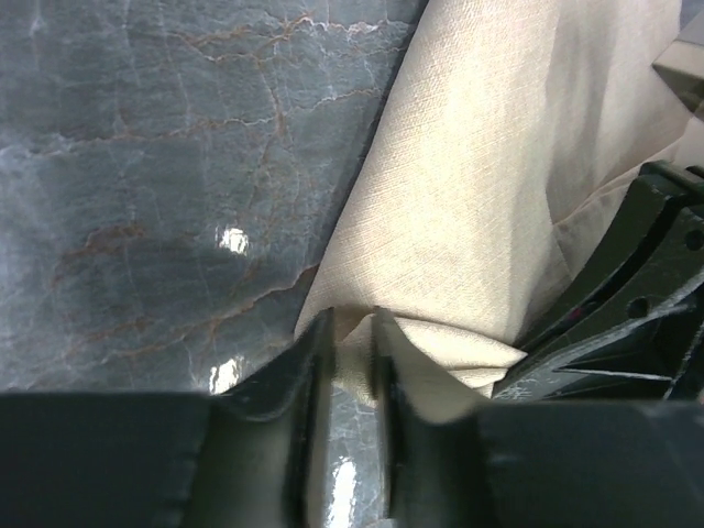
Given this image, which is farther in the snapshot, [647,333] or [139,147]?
[647,333]

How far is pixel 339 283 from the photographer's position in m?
0.16

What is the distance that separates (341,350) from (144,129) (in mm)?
94

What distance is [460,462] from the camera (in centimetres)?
4.6

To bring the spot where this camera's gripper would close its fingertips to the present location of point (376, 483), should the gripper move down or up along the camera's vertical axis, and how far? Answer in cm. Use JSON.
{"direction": "down", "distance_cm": 8.3}

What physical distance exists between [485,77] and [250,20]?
0.10m

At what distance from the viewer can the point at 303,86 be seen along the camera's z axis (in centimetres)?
14.1

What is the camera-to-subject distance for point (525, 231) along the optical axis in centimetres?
20.9

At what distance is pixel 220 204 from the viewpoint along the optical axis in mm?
134

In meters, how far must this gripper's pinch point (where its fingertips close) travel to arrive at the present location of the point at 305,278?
0.02

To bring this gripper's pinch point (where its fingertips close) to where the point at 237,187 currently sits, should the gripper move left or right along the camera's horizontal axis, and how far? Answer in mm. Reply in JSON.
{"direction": "left", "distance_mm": 37}

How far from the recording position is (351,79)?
15.0cm

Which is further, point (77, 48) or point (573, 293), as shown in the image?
point (573, 293)

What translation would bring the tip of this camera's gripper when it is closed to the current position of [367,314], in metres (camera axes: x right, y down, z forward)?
(0.005, 0.000, 0.013)

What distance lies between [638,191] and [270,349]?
0.17m

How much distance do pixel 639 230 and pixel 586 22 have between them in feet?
0.35

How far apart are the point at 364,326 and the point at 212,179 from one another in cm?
7.1

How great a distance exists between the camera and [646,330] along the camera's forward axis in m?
0.19

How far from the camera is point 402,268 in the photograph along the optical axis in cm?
17.0

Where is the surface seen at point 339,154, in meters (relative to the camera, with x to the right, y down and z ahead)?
(-0.007, -0.040, 0.154)

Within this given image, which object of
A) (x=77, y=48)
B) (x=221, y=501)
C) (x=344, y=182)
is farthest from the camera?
(x=344, y=182)

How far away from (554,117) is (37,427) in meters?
0.23

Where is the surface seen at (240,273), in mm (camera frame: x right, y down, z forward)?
(-39, 3, 142)

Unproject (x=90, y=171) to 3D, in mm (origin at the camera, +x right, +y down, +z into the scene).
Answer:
(-71, -25, 113)

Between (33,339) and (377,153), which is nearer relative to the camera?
(33,339)

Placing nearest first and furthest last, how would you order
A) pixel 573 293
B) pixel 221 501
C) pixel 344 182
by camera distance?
pixel 221 501, pixel 344 182, pixel 573 293

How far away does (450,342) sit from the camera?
0.19 m
